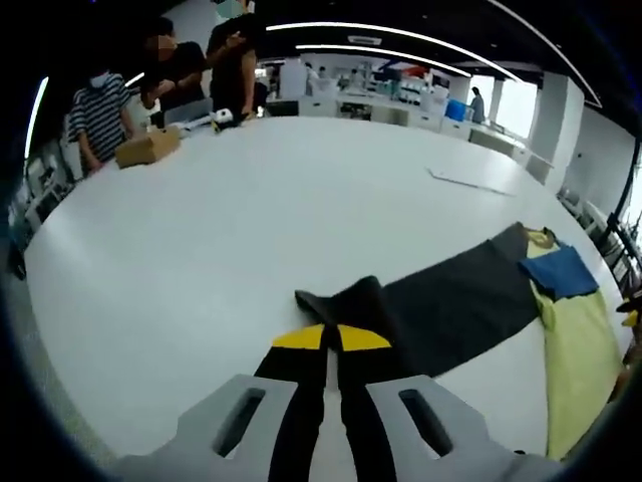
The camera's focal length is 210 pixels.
Input: Nearer to camera: the spot at pixel x=400, y=339, or the thin strip at x=465, y=184? Format: JSON
Output: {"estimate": "spot at pixel x=400, y=339"}
Input: I want to know how far the grey sleeve at x=441, y=301 is from the camera. Give it in centimetres. Format: JSON
Output: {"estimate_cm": 18.8}
Input: Guess how far the spot at pixel x=315, y=345 is from the lens. Give it in centimetres. Format: JSON
Output: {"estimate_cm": 9.2}
Input: The spot at pixel x=493, y=157 vs the spot at pixel x=403, y=307: is the first one farther from the camera? Format: JSON
Output: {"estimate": true}
